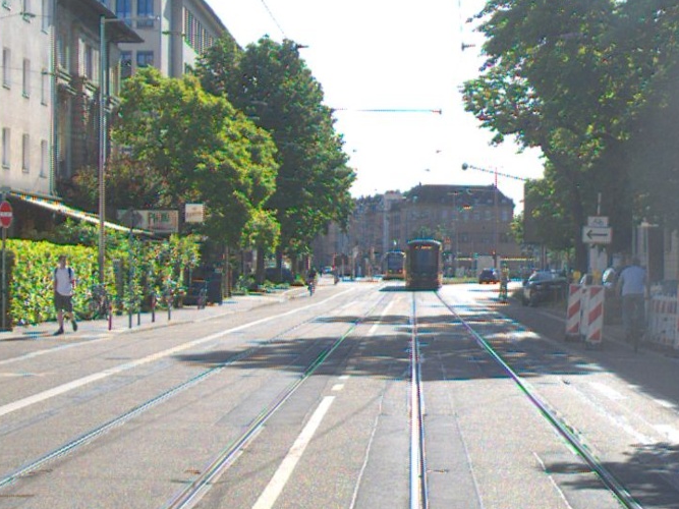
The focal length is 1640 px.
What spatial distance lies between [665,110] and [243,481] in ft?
86.8

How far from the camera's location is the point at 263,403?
18788 millimetres

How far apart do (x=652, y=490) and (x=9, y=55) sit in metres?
54.9

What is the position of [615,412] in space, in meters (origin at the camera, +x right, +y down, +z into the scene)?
(2.97, 1.63, 17.53)

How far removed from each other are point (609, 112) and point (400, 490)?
101 feet

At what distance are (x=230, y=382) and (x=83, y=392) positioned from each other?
2.40 metres

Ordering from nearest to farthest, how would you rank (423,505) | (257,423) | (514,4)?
(423,505) < (257,423) < (514,4)

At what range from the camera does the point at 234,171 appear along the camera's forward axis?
75985mm

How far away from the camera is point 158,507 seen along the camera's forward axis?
1083 cm

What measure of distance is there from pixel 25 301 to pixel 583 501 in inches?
1226

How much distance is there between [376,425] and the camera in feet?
53.3

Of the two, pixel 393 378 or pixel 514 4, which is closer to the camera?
pixel 393 378

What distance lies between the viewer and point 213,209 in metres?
75.9

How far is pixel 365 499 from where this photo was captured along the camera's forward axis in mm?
11047

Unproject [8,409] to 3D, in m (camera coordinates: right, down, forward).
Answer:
(-3.64, 1.64, 18.52)

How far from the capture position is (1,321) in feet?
131

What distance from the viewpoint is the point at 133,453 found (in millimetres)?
14015

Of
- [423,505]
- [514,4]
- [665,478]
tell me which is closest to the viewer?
[423,505]

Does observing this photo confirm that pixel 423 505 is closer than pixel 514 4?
Yes

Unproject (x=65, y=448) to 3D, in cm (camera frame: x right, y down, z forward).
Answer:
(-239, 162, 1461)

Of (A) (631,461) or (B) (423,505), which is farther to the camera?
(A) (631,461)

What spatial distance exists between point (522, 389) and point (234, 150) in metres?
56.7

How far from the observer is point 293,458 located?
43.9 feet
